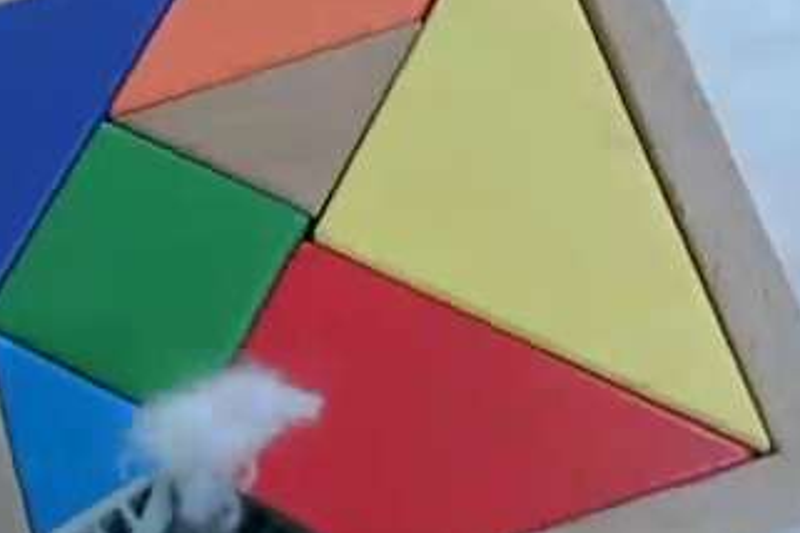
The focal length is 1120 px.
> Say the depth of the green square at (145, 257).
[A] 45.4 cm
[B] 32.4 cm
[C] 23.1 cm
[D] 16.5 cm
[D] 16.5 cm
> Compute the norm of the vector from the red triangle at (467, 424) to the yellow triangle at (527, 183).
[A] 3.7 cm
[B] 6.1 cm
[A] 3.7 cm
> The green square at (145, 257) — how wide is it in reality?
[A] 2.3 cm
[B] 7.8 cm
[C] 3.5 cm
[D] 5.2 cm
[C] 3.5 cm
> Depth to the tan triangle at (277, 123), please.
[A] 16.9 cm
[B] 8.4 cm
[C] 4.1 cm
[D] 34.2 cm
[A] 16.9 cm
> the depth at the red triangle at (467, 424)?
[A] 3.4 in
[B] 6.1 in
[B] 6.1 in
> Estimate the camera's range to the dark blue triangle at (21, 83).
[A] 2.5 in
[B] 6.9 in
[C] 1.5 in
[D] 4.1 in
[B] 6.9 in
